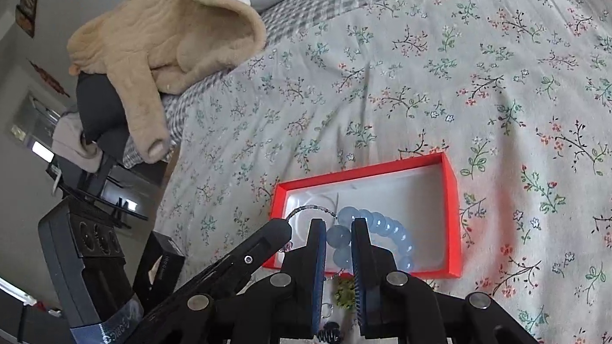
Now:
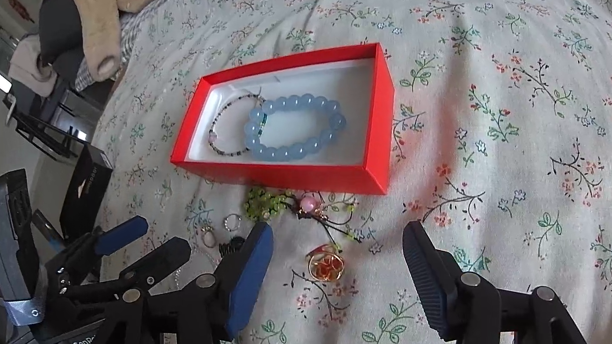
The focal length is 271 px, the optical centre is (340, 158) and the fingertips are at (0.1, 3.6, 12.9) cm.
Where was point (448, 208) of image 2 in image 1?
[512, 281]
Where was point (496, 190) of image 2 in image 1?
[550, 256]
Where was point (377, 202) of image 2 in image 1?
[454, 284]
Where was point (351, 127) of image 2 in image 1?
[429, 231]
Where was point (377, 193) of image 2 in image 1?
[454, 277]
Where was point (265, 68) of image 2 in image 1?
[340, 177]
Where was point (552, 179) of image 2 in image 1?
[596, 236]
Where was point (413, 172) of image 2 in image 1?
[482, 254]
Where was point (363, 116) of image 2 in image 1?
[439, 222]
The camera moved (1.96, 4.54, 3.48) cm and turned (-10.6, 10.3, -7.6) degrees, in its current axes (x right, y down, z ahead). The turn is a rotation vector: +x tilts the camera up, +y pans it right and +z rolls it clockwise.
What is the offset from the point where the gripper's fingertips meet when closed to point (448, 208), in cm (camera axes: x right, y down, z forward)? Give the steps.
Match in image 1: (512, 281)
Lens distortion: too large to triangulate
Depth: about 17.0 cm
Right of the camera: about 7.3 cm
Down from the camera: about 3.4 cm
Offset = (right, down, depth) - fingertips = (7.3, 3.4, 17.0) - (0.1, 3.6, 12.9) = (7.2, -0.2, 4.1) cm
Between the fingers? no
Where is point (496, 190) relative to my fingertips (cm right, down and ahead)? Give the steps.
Match in image 1: (550, 256)
Lens distortion: too large to triangulate
Depth: about 17.0 cm
Right of the camera: about 11.2 cm
Down from the camera: about 2.2 cm
Offset = (right, down, depth) - fingertips = (11.2, 2.2, 17.0) - (0.1, 3.6, 12.9) = (11.1, -1.4, 4.1) cm
Between the fingers? no
